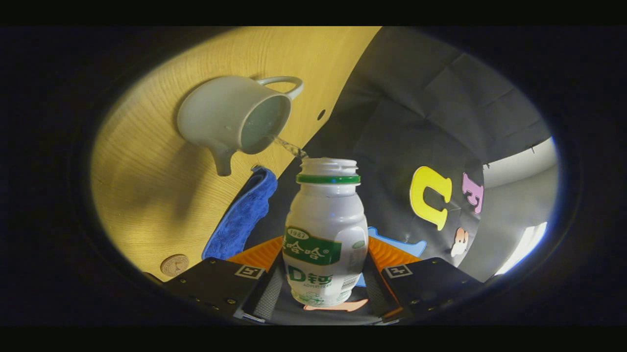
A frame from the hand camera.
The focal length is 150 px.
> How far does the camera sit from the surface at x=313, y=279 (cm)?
Roughly 8.5cm.
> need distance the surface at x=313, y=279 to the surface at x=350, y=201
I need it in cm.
I'd say 6.9cm.
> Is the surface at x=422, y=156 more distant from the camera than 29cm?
Yes
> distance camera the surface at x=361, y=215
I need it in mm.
About 93mm.
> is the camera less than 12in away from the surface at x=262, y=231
No
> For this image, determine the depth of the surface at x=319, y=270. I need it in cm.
About 8.3cm.
